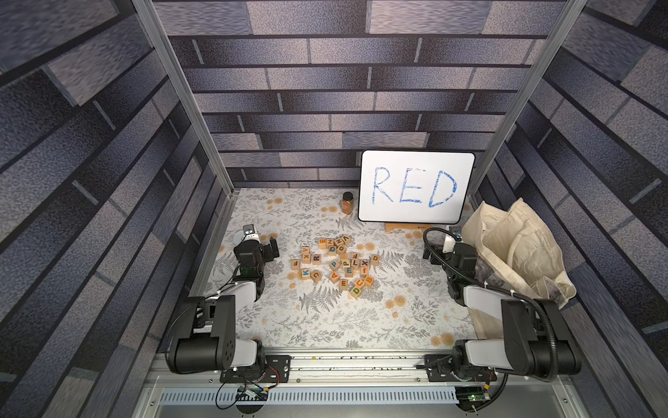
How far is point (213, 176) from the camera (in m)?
1.14
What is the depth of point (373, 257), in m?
0.97
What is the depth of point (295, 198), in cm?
120.5
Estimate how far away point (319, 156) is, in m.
1.14
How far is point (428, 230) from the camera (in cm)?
75.0
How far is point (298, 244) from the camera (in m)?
1.04
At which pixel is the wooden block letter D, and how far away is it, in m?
(355, 292), 0.881 m
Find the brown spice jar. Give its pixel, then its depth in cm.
(347, 201), 108.1 cm
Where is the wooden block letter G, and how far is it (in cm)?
(316, 275), 91.9 cm
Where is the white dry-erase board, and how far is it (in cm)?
(395, 186), 98.0 cm
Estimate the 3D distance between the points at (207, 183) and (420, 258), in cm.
94.3
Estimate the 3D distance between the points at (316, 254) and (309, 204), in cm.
27.7
